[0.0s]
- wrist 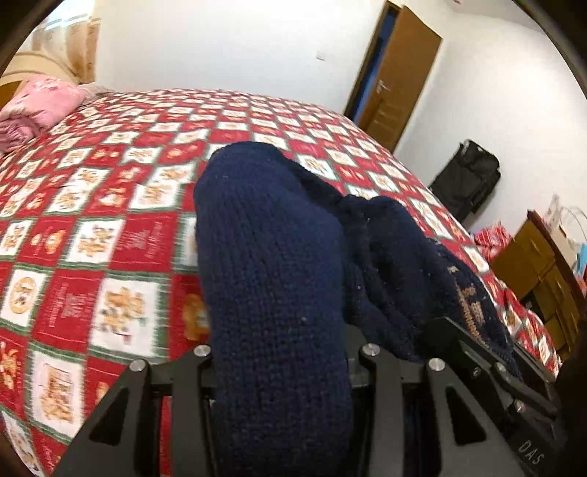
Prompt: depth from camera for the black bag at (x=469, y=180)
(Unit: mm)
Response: 1384 millimeters

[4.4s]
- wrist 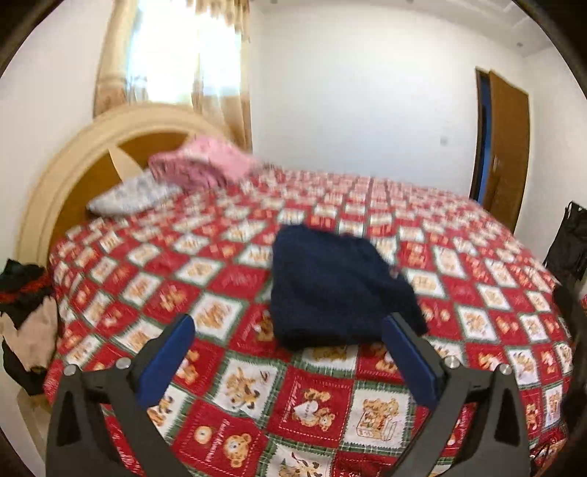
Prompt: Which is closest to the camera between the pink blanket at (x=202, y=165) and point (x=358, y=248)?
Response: point (x=358, y=248)

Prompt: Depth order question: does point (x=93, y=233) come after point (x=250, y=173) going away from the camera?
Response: no

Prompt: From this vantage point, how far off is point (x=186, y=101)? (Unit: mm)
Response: 1178 millimeters

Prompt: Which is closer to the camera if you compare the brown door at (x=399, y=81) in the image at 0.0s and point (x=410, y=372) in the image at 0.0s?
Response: point (x=410, y=372) in the image at 0.0s

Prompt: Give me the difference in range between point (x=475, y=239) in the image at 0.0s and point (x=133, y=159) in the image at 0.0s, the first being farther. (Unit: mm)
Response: 900 millimeters

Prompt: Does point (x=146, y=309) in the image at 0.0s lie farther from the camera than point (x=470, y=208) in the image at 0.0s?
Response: no

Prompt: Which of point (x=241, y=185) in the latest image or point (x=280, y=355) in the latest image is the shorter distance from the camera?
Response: point (x=280, y=355) in the latest image

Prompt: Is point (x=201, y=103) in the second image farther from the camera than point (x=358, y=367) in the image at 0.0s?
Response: yes

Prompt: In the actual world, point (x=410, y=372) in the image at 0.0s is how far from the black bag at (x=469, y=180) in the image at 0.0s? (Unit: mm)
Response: 2117 millimeters

